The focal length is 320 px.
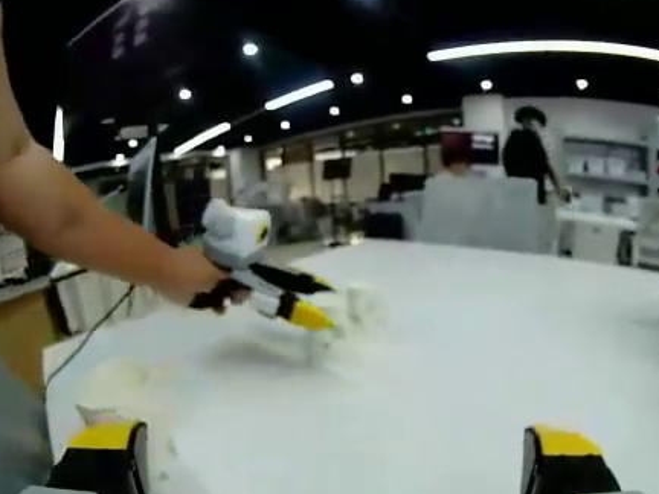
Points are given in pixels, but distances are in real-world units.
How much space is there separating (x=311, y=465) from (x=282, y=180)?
5.713 m

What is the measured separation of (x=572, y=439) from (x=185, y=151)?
250.05 inches

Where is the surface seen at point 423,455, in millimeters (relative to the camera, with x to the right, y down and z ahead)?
(81, 174, 224)

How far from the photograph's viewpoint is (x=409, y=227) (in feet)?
14.113

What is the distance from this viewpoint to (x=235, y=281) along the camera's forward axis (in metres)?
0.369

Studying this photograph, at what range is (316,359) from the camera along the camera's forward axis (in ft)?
1.303

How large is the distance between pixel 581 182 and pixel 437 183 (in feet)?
13.466

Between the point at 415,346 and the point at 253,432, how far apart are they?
0.249 m

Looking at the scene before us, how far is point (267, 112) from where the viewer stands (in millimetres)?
5503

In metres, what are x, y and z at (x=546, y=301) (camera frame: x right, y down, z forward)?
(0.431, 0.094, 0.531)

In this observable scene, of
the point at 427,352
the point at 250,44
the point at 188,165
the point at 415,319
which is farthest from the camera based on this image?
the point at 188,165

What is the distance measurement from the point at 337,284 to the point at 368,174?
5.180 metres

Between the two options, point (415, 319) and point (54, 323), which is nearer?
point (415, 319)

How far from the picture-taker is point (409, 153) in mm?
5493

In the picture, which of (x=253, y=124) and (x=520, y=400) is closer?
(x=520, y=400)

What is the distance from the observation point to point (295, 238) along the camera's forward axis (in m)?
5.864

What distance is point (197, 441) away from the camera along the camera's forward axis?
25.3 cm

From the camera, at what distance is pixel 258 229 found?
1.254ft

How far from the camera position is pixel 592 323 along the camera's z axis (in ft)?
1.338

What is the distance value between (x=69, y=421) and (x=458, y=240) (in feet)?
3.906

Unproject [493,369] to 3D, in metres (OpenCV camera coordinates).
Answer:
(0.202, 0.145, 0.339)

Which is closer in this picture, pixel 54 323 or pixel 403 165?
pixel 54 323

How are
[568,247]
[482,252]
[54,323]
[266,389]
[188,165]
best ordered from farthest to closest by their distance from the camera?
[188,165], [568,247], [54,323], [482,252], [266,389]
